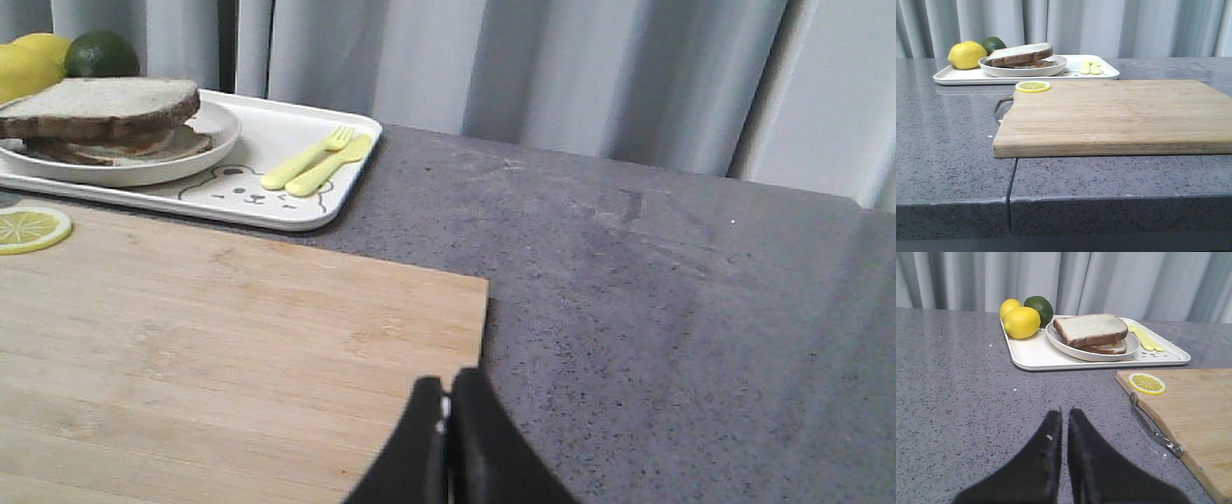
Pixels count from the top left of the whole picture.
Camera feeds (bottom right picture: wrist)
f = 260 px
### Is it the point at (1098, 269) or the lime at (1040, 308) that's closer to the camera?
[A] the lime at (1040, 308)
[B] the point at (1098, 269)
[A]

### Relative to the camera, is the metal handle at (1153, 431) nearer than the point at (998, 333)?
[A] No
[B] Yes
[B]

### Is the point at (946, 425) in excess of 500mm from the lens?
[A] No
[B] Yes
[A]

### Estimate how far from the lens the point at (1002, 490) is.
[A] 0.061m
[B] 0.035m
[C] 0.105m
[A]

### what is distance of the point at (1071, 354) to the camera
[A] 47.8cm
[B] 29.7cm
[A]

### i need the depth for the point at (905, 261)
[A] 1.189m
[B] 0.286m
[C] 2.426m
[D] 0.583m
[D]

